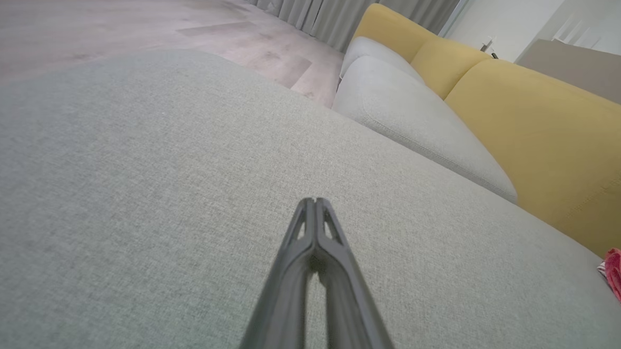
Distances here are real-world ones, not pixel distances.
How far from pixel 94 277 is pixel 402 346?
7.27 inches

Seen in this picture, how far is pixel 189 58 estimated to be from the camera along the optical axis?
0.382 metres

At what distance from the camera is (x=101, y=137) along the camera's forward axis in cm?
19.0

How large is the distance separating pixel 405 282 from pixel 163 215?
7.24 inches

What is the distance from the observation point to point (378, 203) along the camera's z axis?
0.855ft

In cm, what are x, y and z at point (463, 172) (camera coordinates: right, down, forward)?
(41.0, -0.4, 67.8)

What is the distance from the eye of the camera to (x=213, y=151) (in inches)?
8.79

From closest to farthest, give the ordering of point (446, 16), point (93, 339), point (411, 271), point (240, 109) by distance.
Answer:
point (93, 339) < point (411, 271) < point (240, 109) < point (446, 16)

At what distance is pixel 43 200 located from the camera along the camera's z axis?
0.141 meters

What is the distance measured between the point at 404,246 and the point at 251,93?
10.60 inches

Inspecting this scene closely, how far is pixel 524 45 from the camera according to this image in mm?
1569

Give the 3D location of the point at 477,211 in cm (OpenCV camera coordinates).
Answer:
(22.9, 5.1, 34.5)

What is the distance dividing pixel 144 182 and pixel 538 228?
0.562 m

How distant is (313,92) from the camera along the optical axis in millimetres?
1685

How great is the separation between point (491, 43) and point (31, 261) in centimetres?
259.2

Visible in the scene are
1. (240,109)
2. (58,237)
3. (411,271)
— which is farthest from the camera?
(240,109)

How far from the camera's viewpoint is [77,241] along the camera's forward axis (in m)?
0.133

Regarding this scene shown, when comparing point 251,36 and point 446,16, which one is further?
point 446,16

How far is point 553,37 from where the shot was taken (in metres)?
1.472

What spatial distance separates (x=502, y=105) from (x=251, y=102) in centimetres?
116.2

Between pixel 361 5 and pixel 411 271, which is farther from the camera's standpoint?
pixel 361 5

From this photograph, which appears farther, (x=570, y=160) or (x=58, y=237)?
(x=570, y=160)

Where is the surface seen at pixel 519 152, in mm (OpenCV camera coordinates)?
(720, -75, 862)
